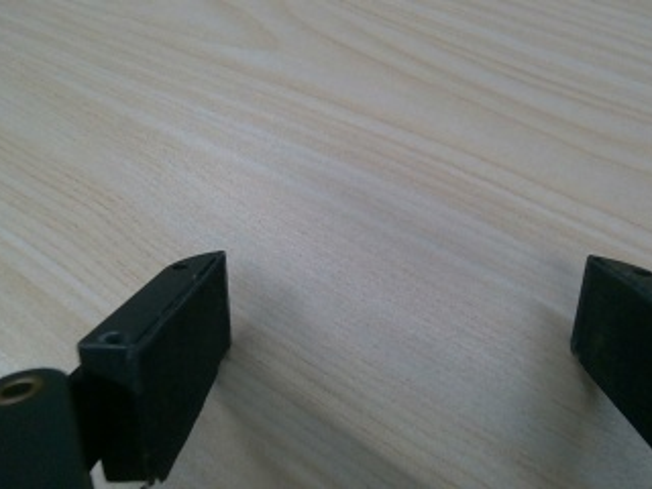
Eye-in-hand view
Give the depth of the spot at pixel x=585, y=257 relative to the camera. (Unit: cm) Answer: Around 10.9 centimeters.
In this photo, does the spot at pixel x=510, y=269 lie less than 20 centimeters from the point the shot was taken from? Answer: Yep.
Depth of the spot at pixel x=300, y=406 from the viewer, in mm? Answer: Around 96 millimeters.
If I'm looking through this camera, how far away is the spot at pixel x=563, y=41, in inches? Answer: Around 5.8 inches.
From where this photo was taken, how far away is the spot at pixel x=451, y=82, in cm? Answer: Around 14.1 centimeters.
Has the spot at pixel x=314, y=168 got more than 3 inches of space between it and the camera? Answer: Yep.
